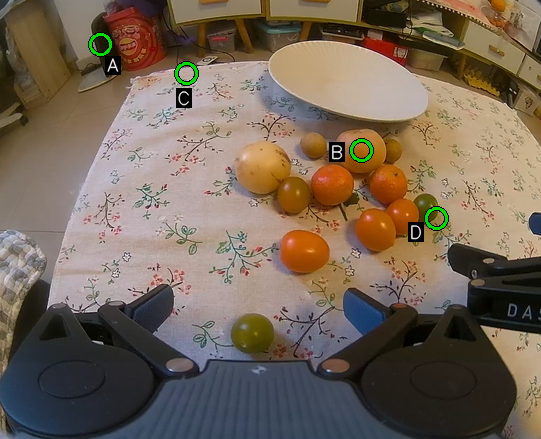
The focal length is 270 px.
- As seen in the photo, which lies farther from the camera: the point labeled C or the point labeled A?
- the point labeled A
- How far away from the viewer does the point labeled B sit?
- about 0.230 m
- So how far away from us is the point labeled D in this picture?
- about 0.228 m
